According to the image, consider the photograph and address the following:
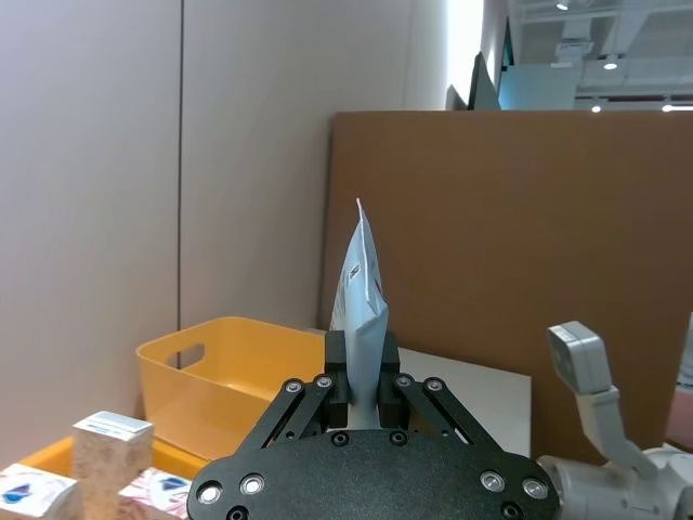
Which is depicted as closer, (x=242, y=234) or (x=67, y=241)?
(x=67, y=241)

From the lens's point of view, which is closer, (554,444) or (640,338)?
(640,338)

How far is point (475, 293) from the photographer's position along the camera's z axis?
2.840 ft

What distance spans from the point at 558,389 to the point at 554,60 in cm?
409.4

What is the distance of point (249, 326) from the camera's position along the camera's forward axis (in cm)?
69.3

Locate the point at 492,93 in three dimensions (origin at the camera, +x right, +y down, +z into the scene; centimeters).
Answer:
(98.6, -113.2, 285.2)

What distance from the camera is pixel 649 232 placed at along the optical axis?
718 mm

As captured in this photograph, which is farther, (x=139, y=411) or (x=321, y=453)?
(x=139, y=411)

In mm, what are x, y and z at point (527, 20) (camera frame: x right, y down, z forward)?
(1715, -2276, 3970)

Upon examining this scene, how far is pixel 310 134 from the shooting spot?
35.24 inches

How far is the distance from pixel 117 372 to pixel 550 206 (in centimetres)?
75.5

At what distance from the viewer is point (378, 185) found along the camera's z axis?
3.069 ft

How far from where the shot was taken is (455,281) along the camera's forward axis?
0.883 metres

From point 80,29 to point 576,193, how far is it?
2.533ft

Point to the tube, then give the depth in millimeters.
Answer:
[363,287], 166 millimeters

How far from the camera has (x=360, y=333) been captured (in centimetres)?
16.1

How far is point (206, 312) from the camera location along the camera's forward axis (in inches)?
26.96

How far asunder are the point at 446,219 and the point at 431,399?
758 millimetres
